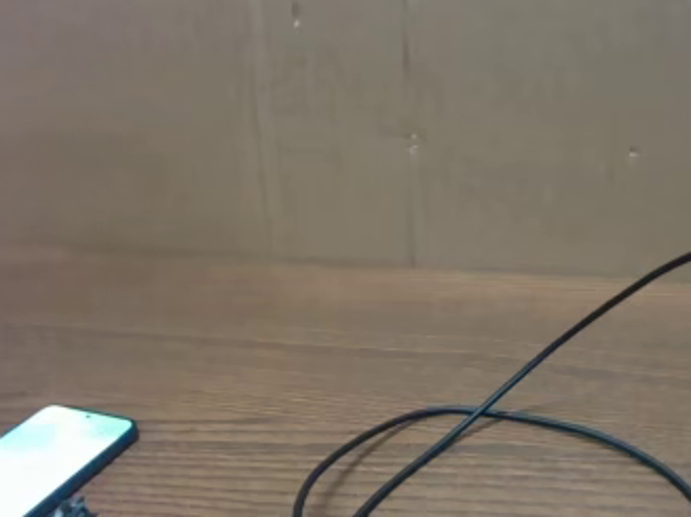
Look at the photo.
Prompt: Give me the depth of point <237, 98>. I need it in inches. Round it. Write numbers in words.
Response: twenty-six inches

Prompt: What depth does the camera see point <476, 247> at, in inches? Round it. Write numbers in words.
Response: twenty-five inches

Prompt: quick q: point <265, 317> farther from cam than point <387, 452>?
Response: yes

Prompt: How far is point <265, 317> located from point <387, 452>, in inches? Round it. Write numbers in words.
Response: eight inches

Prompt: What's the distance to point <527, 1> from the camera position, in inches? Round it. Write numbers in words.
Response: twenty-one inches

